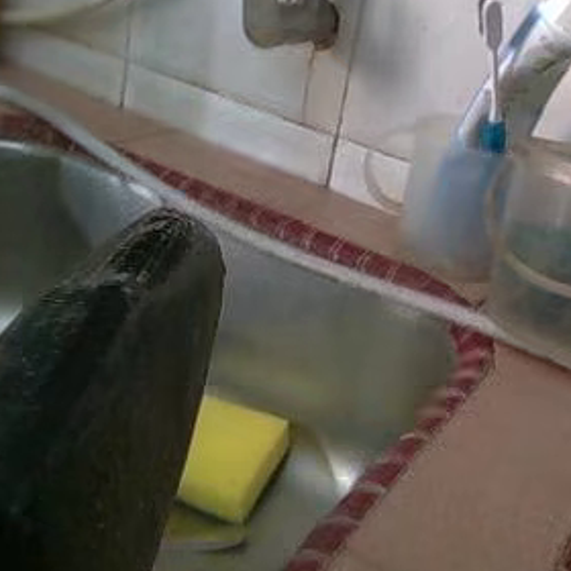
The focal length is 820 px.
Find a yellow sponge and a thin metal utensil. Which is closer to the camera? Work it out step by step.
Yellow sponge: pixel (239, 445), depth ≈ 49.6 cm
Thin metal utensil: pixel (488, 7), depth ≈ 37.9 cm
Comparison: 37.9 < 49.6
Answer: thin metal utensil
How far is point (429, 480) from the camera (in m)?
0.305
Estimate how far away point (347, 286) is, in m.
0.460
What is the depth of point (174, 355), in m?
0.083
